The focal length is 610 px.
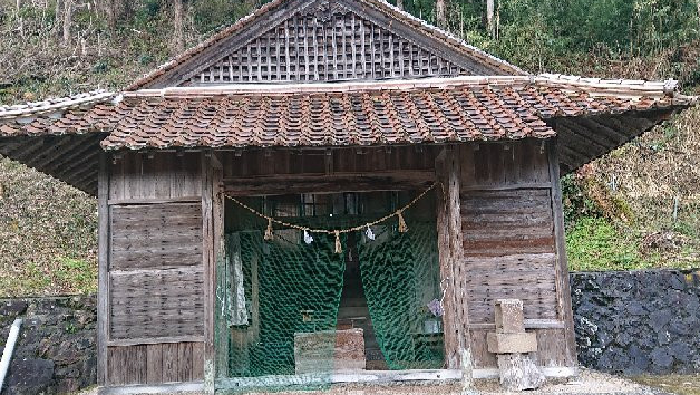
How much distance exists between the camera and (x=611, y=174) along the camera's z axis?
1920 centimetres

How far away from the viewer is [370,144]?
6892 mm

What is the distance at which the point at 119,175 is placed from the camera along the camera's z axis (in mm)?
7812

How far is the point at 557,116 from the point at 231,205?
17.0 feet

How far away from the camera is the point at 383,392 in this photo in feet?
23.7

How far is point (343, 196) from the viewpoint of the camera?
35.5 ft

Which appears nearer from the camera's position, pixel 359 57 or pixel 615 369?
pixel 359 57

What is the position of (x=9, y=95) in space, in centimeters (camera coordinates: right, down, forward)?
(-1234, -369, 2177)

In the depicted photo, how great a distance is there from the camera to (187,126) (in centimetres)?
736

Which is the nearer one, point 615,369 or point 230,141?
point 230,141

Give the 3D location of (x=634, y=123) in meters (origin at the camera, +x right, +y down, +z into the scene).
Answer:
(3.64, -0.94, 7.91)

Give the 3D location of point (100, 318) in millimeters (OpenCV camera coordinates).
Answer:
(-3153, 1530, 7532)

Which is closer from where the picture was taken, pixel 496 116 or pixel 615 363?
pixel 496 116

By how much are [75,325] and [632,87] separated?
9.97 metres

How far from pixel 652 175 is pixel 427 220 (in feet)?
40.3

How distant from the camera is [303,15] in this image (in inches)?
354

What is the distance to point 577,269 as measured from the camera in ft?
46.2

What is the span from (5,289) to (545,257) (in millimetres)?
11590

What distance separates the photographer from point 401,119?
24.7 ft

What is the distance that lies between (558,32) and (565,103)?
16309 millimetres

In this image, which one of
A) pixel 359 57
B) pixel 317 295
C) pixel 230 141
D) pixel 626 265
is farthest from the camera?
pixel 626 265

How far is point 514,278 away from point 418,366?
8.78ft

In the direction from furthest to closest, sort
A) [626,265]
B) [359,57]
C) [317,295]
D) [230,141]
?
[626,265] > [317,295] > [359,57] > [230,141]
